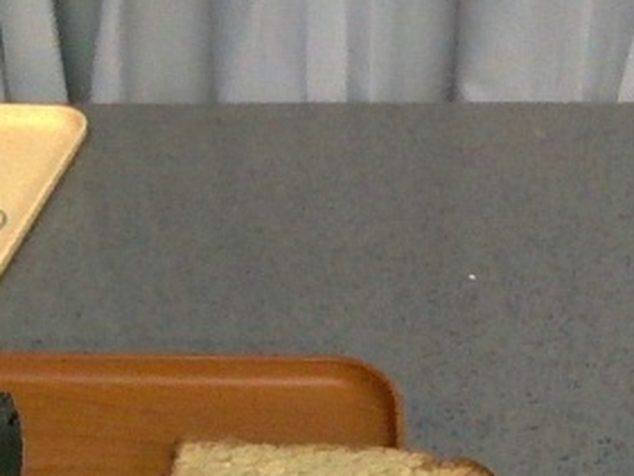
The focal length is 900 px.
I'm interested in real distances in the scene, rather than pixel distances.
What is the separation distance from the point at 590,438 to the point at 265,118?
0.36m

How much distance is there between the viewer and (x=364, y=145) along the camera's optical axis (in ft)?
2.09

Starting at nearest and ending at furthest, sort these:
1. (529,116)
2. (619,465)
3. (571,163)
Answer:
(619,465) → (571,163) → (529,116)

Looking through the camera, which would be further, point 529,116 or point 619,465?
point 529,116

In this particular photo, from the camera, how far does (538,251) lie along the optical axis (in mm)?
532

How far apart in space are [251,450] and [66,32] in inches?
16.66

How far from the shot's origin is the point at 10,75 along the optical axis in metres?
0.69

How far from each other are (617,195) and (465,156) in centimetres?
10.5

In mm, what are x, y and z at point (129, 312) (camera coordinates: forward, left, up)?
(489, 102, -40)

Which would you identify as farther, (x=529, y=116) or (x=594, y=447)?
(x=529, y=116)

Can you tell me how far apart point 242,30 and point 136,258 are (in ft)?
0.69

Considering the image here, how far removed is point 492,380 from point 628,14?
32.3cm

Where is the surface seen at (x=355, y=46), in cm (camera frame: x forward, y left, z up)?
(67.2, -2.9, 14.4)

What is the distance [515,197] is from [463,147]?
0.07m

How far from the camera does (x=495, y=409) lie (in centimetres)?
42.8

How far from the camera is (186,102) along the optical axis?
0.71 meters

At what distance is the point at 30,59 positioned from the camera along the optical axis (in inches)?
26.87

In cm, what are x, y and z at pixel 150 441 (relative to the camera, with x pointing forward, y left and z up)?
(41.2, 7.6, -9.3)

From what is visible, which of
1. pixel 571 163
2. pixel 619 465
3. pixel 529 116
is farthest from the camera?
pixel 529 116

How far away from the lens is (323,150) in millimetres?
635

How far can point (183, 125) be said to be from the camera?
665 mm

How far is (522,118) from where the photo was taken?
666 millimetres
